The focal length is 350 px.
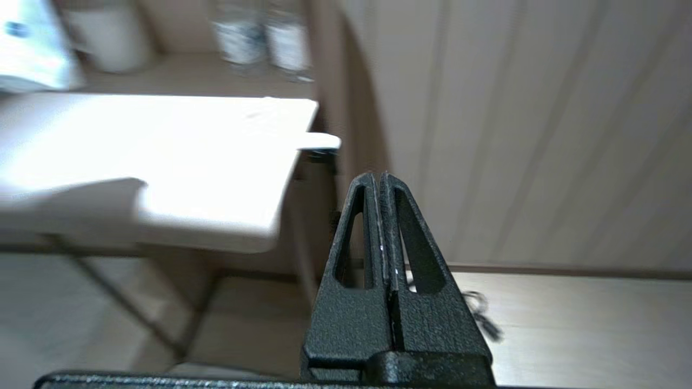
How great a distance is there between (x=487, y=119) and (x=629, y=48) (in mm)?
236

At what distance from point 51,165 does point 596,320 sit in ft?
4.03

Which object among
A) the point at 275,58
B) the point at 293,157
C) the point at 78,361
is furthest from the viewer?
the point at 78,361

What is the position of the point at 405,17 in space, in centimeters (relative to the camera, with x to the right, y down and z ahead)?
(9.3, -28.5, 55.9)

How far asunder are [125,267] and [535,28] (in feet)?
4.28

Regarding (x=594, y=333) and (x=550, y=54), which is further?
(x=594, y=333)

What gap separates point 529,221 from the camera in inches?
35.19

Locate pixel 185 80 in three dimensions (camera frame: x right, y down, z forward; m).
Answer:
(-0.254, -0.180, 0.551)

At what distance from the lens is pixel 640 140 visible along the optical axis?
2.233 ft

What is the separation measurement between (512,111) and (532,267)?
58.5 centimetres

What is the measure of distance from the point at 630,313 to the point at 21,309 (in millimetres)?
1866

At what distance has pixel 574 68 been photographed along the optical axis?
1.938 feet

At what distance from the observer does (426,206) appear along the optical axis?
35.15 inches

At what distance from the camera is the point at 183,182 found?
15.14 inches

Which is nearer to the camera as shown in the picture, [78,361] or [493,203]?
[493,203]

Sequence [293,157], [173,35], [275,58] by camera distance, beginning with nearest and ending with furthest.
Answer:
[293,157] < [275,58] < [173,35]

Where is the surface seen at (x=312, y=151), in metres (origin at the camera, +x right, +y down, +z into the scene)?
(-0.041, -0.051, 0.414)

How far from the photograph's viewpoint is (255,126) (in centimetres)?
45.0

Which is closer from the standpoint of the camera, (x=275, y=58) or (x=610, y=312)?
(x=275, y=58)

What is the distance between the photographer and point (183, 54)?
619 millimetres

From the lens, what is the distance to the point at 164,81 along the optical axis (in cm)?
55.1

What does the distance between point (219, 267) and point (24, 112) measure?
0.73 meters

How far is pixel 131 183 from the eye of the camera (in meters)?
0.39
